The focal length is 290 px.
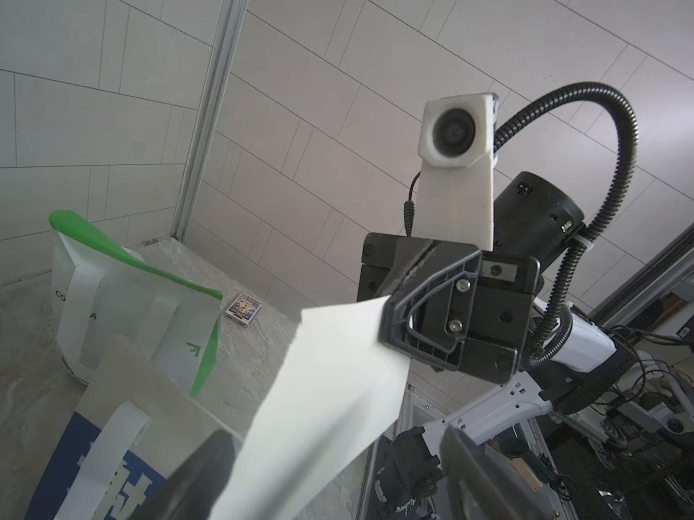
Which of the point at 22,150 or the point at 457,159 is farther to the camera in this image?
the point at 22,150

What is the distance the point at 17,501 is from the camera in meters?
0.31

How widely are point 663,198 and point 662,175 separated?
0.138 feet

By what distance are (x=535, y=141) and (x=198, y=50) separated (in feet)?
2.34

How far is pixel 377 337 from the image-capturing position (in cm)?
12.0

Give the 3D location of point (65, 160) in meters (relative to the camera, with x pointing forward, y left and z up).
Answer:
(0.494, 0.485, 0.161)

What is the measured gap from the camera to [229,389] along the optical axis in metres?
0.54

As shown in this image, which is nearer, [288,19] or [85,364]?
[85,364]

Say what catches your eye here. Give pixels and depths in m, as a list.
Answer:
- green-and-white bag (116, 287): 0.329 m

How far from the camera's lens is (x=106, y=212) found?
612 mm

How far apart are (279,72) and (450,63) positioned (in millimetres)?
364

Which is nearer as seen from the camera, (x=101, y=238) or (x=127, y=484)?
(x=127, y=484)

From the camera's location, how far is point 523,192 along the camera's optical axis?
0.25m

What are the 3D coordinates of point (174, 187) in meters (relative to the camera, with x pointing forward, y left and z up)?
(0.760, 0.456, 0.176)

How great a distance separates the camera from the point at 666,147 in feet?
1.80

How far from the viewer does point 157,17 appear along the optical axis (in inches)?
20.31

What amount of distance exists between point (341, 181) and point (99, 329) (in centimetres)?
52.3

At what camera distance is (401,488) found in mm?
488
